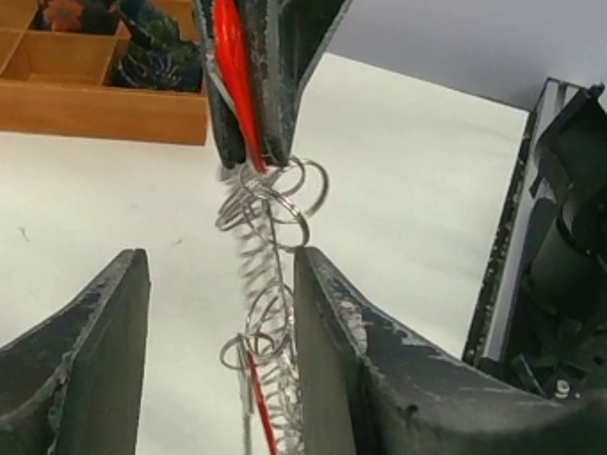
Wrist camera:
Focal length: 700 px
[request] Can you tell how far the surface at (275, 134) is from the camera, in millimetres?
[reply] 164
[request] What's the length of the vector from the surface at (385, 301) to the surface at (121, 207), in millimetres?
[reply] 205
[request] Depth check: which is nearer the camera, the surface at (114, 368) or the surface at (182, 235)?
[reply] surface at (114, 368)
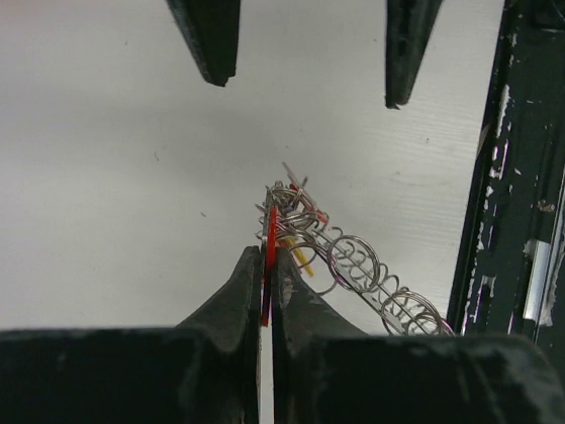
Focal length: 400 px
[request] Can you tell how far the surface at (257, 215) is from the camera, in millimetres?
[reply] 391
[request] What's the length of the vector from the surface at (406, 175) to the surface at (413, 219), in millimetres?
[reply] 42
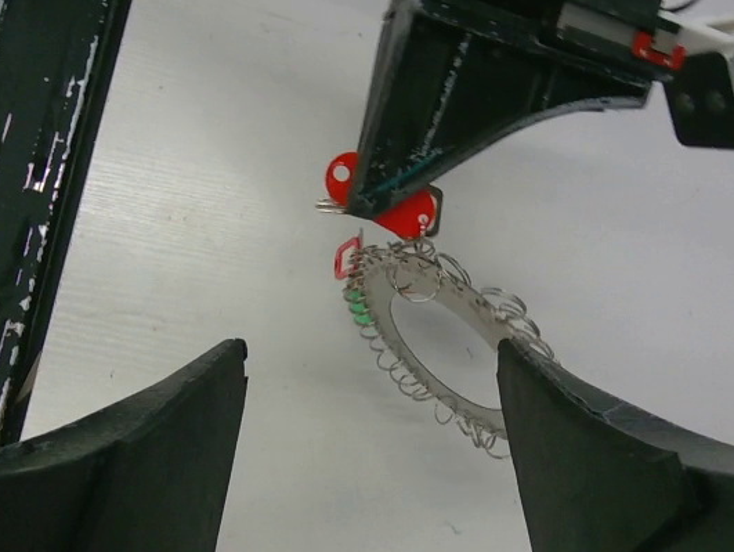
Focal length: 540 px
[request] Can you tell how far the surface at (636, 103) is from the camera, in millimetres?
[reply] 205
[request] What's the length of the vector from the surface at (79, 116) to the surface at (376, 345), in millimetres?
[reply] 269
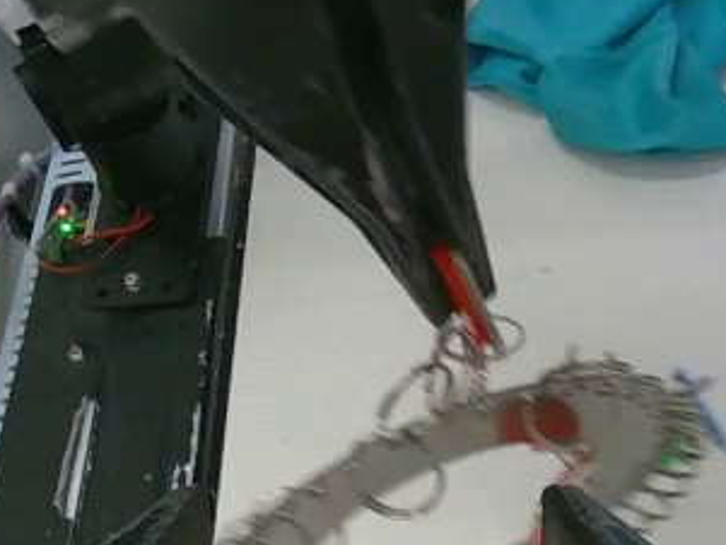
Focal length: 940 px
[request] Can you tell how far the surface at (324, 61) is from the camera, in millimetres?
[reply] 140
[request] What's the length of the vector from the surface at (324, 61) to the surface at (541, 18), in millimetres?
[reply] 504
